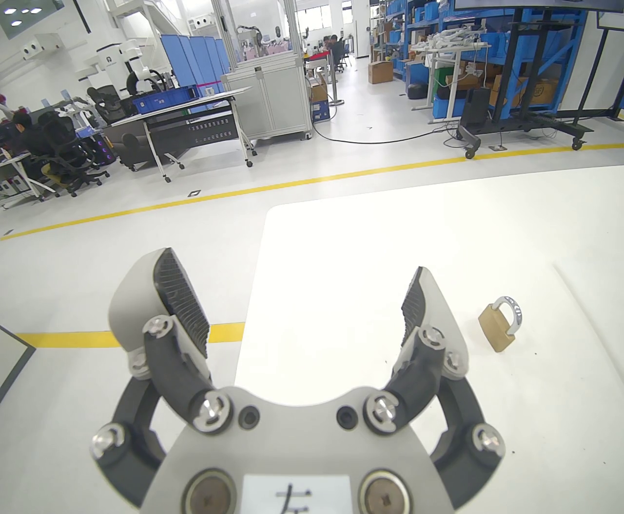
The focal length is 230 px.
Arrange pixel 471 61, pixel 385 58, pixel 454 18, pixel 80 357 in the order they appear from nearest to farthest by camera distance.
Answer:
pixel 80 357, pixel 471 61, pixel 454 18, pixel 385 58

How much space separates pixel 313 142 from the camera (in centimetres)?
294.7

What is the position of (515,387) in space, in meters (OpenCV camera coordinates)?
(0.222, 0.136, 0.227)

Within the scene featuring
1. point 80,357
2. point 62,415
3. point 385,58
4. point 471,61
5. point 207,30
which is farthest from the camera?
point 385,58

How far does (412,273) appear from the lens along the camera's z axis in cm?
34.6

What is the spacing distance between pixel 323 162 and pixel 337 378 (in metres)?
2.463

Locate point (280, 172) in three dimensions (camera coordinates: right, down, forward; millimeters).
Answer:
(-241, -887, 2422)

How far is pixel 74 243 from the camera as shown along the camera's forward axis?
208.5 cm

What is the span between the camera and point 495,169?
5.910 feet

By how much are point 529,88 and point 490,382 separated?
9.747ft

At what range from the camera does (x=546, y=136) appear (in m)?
2.072

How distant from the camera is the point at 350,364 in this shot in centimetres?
27.4

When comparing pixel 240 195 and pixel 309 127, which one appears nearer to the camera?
pixel 240 195

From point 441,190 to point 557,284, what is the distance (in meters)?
0.260

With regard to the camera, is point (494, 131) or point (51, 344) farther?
point (494, 131)

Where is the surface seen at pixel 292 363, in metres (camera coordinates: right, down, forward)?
(-0.013, 0.131, 0.286)

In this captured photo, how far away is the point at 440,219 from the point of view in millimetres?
417

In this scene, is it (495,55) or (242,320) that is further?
(495,55)

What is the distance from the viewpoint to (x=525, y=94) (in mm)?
1916

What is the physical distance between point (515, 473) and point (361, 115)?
4.217 meters

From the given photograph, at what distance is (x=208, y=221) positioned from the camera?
1936mm

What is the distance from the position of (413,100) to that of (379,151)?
2.217m

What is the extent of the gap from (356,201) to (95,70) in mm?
4577
